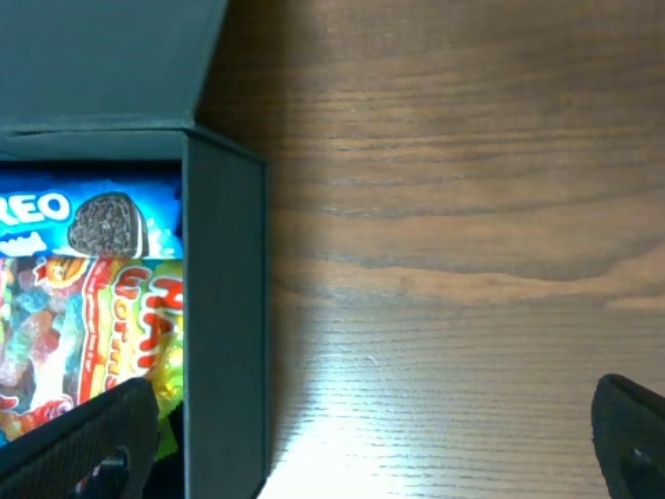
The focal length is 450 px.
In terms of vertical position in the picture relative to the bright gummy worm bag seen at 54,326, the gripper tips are further down.
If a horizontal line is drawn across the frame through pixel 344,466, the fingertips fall above it.
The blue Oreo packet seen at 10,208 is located 0.220 metres from the end effector's fingertips.
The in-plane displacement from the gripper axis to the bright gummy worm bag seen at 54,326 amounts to 0.167 metres left and 0.065 metres down.
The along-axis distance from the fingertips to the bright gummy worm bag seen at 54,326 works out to 0.124 metres.
